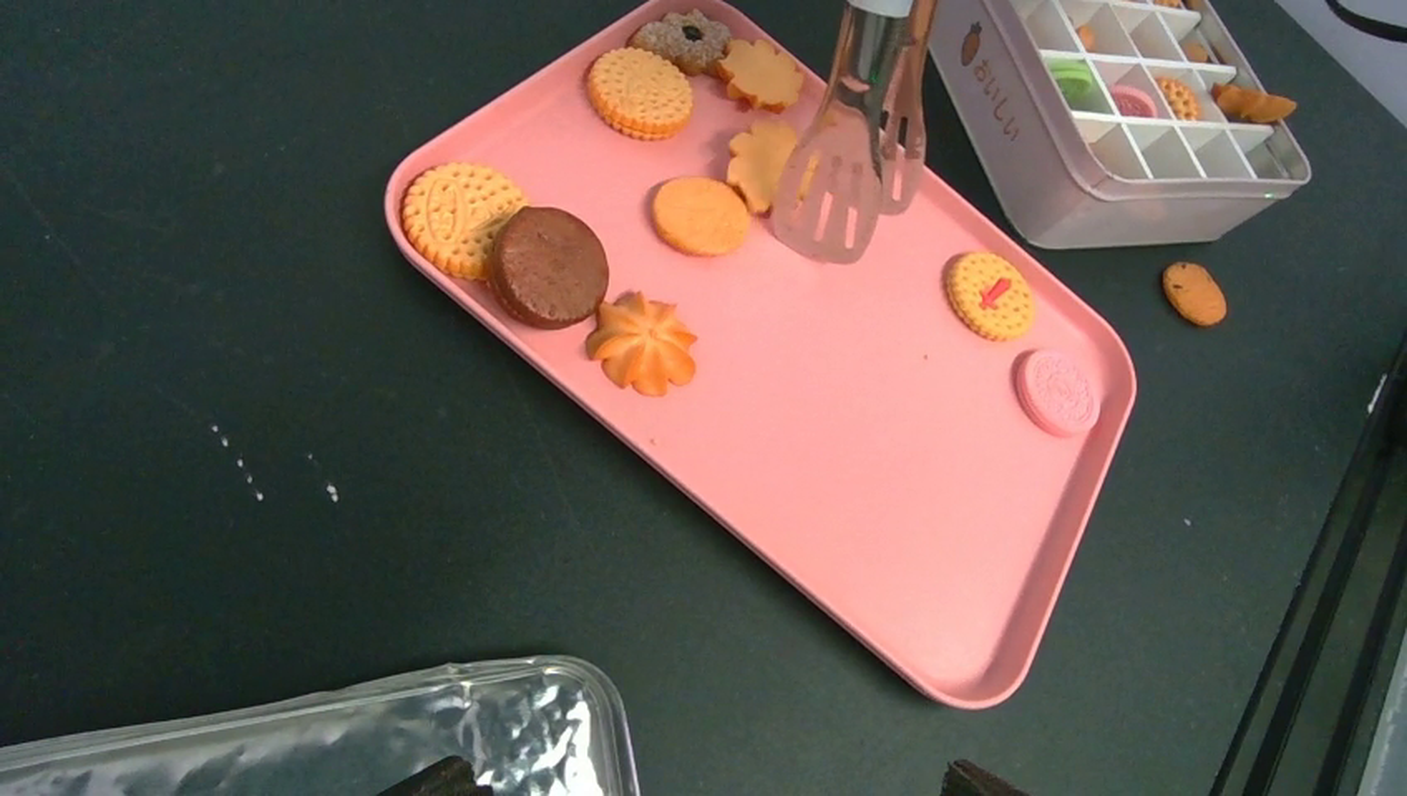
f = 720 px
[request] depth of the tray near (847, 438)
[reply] 300 millimetres
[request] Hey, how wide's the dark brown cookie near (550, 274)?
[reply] 41 millimetres
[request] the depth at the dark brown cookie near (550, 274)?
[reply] 258 millimetres
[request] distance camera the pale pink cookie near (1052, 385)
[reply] 341 millimetres
